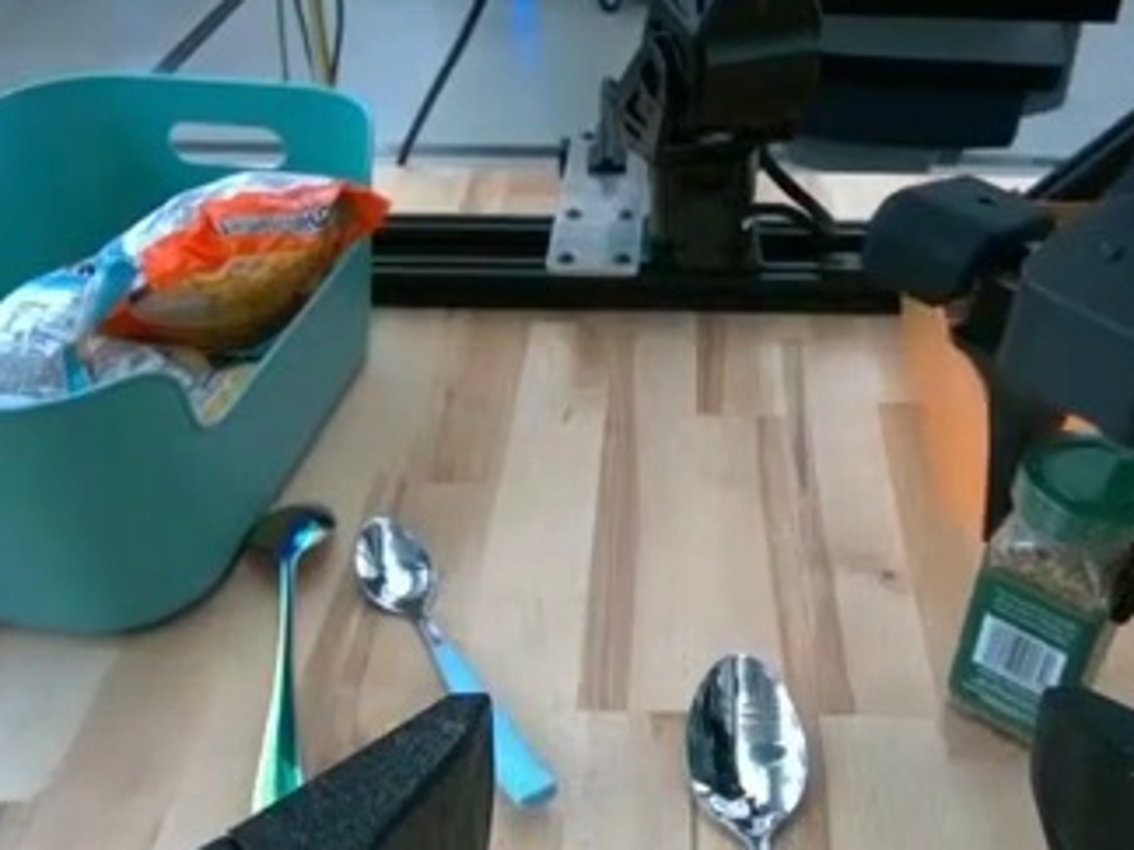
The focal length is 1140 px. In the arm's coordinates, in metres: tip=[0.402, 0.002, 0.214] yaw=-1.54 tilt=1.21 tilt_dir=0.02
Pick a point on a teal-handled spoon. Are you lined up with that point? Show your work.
Teal-handled spoon: at (292, 529)
Spot straight below the gripper: below the image
Offset right in the image: about -0.160 m
Offset up in the image: about 0.281 m
Image right, in the arm's axes = (cos(yaw), sin(yaw)) = (cos(-1.54), sin(-1.54)) = (0.031, -1.000)
Image up, in the arm's axes = (-sin(yaw), cos(yaw)) = (1.000, 0.031)
Move = offset right * image right + offset up * image up = -0.160 * (0.031, -1.000) + 0.281 * (1.000, 0.031) = (0.276, 0.169) m
Goal = tip + move = (0.402, 0.002) + (0.276, 0.169) = (0.678, 0.171) m
Distance to move = sqrt(0.276^2 + 0.169^2) = 0.324 m
Lined up (within 0.02 m)? 0.324 >= 0.02, so no
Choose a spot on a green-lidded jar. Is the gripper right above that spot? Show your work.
Green-lidded jar: at (1086, 487)
Spot straight below the gripper: below the image
Offset right in the image: about 0.116 m
Offset up in the image: about 0.196 m
Image right, in the arm's axes = (cos(yaw), sin(yaw)) = (cos(-1.54), sin(-1.54)) = (0.031, -1.000)
Image up, in the arm's axes = (-sin(yaw), cos(yaw)) = (1.000, 0.031)
Move = offset right * image right + offset up * image up = 0.116 * (0.031, -1.000) + 0.196 * (1.000, 0.031) = (0.200, -0.110) m
Goal = tip + move = (0.402, 0.002) + (0.200, -0.110) = (0.602, -0.108) m
Distance to move = sqrt(0.200^2 + (-0.110)^2) = 0.228 m
Lined up (within 0.02 m)? 0.228 >= 0.02, so no
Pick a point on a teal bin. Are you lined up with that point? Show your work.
Teal bin: at (99, 512)
Spot straight below the gripper: below the image
Offset right in the image: about -0.201 m
Offset up in the image: about 0.225 m
Image right, in the arm's axes = (cos(yaw), sin(yaw)) = (cos(-1.54), sin(-1.54)) = (0.031, -1.000)
Image up, in the arm's axes = (-sin(yaw), cos(yaw)) = (1.000, 0.031)
Move = offset right * image right + offset up * image up = -0.201 * (0.031, -1.000) + 0.225 * (1.000, 0.031) = (0.219, 0.208) m
Goal = tip + move = (0.402, 0.002) + (0.219, 0.208) = (0.621, 0.210) m
Distance to move = sqrt(0.219^2 + 0.208^2) = 0.302 m
Lined up (within 0.02 m)? 0.302 >= 0.02, so no
